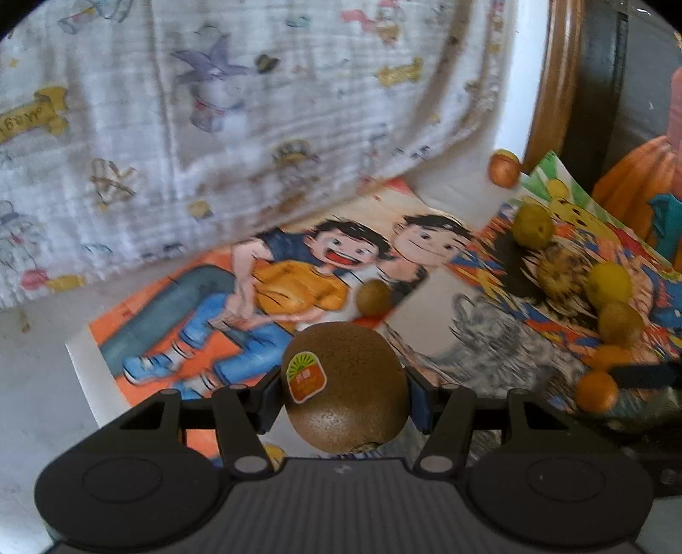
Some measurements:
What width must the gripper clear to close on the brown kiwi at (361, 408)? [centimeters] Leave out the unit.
5.0
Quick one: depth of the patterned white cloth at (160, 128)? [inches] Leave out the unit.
5.7
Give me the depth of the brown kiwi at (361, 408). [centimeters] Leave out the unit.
11.0
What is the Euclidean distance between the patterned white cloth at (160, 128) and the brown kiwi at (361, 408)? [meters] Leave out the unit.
0.186
